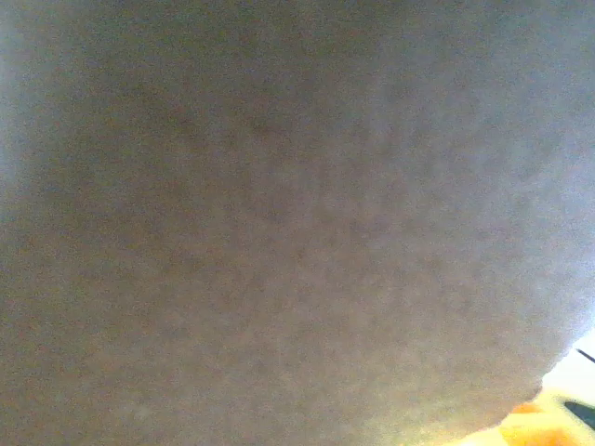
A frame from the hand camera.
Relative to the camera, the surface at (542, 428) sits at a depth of 0.055 meters.
